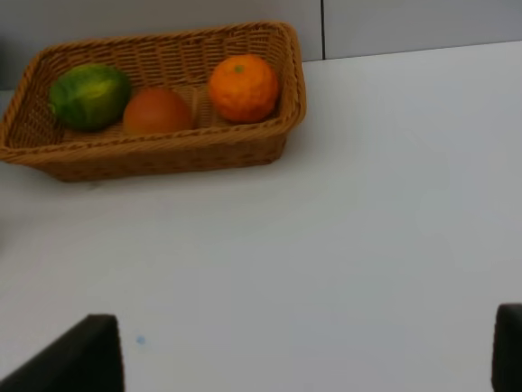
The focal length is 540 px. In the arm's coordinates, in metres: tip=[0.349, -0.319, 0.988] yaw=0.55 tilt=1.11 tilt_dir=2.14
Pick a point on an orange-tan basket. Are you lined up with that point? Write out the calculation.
Orange-tan basket: at (163, 154)
Where the gripper would land if it went straight down: below the image
Gap right in the image ≈ -0.137 m
Gap up in the image ≈ 0.328 m
Image right, in the arm's axes = (cos(yaw), sin(yaw)) = (cos(0.55), sin(0.55)) = (0.853, 0.523)
Image up, in the arm's axes = (-sin(yaw), cos(yaw)) = (-0.523, 0.853)
Move = gap right × image right + gap up × image up = -0.137 × (0.853, 0.523) + 0.328 × (-0.523, 0.853) = (-0.288, 0.208) m
Target = tip + move = (0.349, -0.319) + (-0.288, 0.208) = (0.061, -0.111) m
Distance to move = √((-0.288)² + 0.208²) = 0.355 m
Lined up (within 0.02 m)? 0.355 ≥ 0.02, so no
